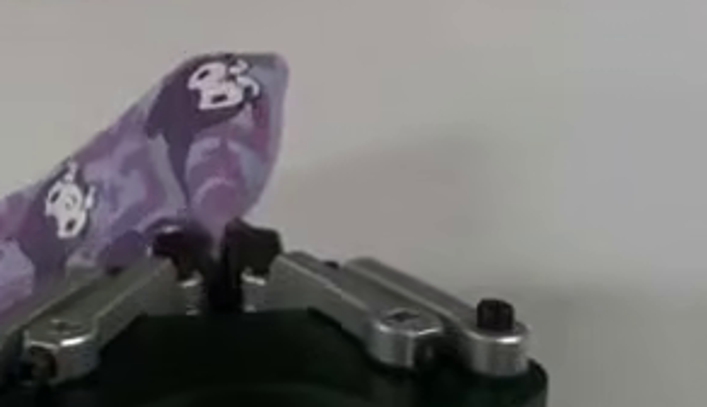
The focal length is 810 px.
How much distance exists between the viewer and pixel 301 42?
463mm

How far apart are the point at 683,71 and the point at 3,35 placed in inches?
15.83

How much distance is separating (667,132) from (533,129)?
0.186 ft

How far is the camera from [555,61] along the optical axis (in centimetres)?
43.0

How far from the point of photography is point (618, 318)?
30.7cm

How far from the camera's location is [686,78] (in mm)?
412

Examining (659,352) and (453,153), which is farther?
(453,153)

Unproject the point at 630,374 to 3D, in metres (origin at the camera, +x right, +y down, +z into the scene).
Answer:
(0.090, 0.056, 0.289)

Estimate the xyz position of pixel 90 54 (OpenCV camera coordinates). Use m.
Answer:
(-0.161, -0.091, 0.470)

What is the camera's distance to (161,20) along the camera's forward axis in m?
0.495

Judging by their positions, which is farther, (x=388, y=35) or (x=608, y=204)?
(x=388, y=35)

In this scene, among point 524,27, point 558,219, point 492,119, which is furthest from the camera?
point 524,27

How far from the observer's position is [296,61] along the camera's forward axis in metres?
0.447

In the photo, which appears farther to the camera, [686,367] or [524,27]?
[524,27]

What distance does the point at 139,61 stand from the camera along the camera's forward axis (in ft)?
1.506

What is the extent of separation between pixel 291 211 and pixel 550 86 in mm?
152

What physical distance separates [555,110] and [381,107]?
0.083 metres

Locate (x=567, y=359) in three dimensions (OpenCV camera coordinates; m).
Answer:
(0.071, 0.052, 0.294)

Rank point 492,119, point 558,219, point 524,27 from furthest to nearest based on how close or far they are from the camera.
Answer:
point 524,27 → point 492,119 → point 558,219

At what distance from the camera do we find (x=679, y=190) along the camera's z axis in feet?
1.163

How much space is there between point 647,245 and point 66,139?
0.278 metres

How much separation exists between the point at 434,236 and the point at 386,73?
125mm

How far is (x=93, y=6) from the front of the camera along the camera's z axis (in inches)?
20.36
